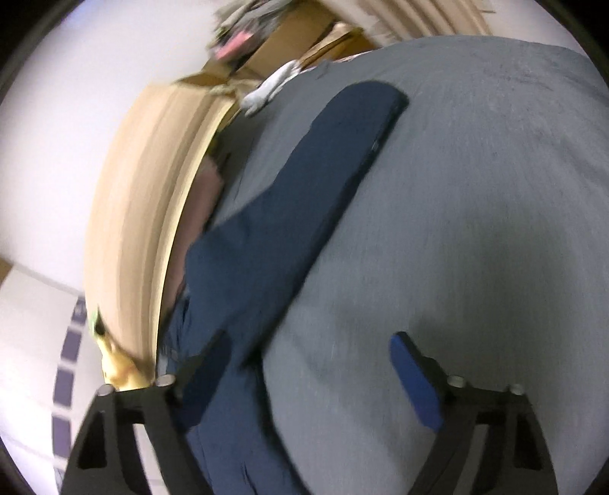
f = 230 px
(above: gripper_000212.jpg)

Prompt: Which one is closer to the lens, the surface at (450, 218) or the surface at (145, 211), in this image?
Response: The surface at (450, 218) is closer.

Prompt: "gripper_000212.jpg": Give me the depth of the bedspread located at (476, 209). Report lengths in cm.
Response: Estimated at 11.6 cm.

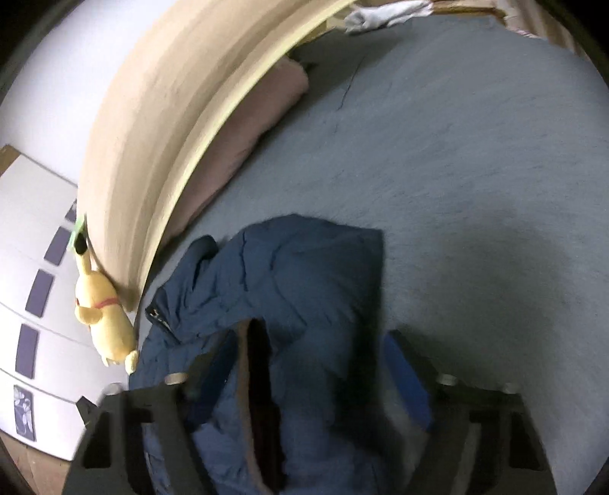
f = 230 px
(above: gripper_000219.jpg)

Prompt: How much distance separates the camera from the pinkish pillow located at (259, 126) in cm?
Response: The depth is 36.1 cm.

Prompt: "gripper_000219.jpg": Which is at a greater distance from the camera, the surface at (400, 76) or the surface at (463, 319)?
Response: The surface at (400, 76) sits farther back.

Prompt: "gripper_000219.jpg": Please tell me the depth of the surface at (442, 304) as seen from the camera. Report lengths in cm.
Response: About 10.5 cm from the camera.

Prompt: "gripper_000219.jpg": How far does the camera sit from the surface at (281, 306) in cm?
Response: It's roughly 13.6 cm from the lens.

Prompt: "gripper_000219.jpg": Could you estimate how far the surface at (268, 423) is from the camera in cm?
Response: 9.5 cm.

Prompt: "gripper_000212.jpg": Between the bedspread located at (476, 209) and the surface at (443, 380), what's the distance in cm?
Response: approx 10.7 cm

